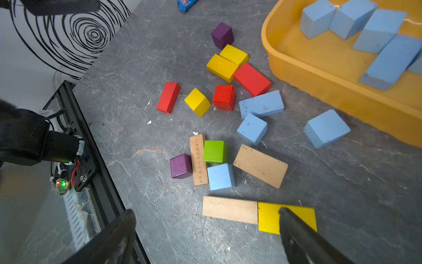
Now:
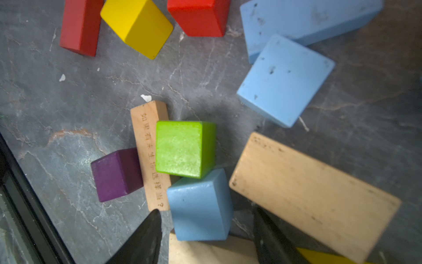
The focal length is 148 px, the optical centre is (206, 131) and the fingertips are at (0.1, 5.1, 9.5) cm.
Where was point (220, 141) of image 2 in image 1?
[230, 153]
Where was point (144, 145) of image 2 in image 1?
[194, 153]
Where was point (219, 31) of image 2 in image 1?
[231, 108]
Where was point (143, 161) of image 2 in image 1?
[193, 161]
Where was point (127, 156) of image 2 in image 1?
[187, 157]
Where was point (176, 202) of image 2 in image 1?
[211, 172]
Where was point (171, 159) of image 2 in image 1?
[210, 155]
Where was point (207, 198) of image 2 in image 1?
[225, 169]
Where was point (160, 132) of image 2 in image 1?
[206, 144]
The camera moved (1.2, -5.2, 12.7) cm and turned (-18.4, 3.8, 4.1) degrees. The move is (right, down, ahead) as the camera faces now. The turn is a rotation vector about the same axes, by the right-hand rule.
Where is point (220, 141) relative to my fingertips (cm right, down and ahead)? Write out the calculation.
In image 1: (230, 153)
Lens distortion: small, but non-square pixels can throw off triangulation
Depth by eye: about 10.6 cm
Right of the camera = (x - centre x) * depth / focal length = (220 - 206) * 10.6 / 148 = 1.0 cm
Down from the camera = (y - centre y) * depth / focal length = (141 - 131) * 10.6 / 148 = 0.7 cm
From the fingertips = (right, down, depth) - fingertips = (1.0, 0.7, 10.6) - (0.1, 5.1, 9.5) = (0.9, -4.4, 1.1) cm
Between the fingers? no
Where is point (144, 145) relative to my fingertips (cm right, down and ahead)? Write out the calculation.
In image 1: (194, 153)
Lens distortion: small
With the camera's turn undone = (194, 153) rotated by (18.4, -3.8, -4.1) degrees = (184, 106)
Parallax in x = 184 - 144 = 40 px
Pixels from centre = 184 - 206 = -22 px
Depth = (focal length * move right - pixels from centre * move ahead) / parallax = (148 * 1.2 - (-22) * 12.7) / 40 = (177.6 - (-279.4)) / 40 = 457 / 40 = 11.4 cm
Right of the camera = (x - centre x) * depth / focal length = (144 - 206) * 11.4 / 148 = -4.8 cm
Down from the camera = (y - centre y) * depth / focal length = (145 - 131) * 11.4 / 148 = 1.1 cm
From the fingertips = (right, down, depth) - fingertips = (-4.8, 1.1, 11.4) - (0.1, 5.1, 9.5) = (-4.9, -4.0, 1.9) cm
Between the fingers? no
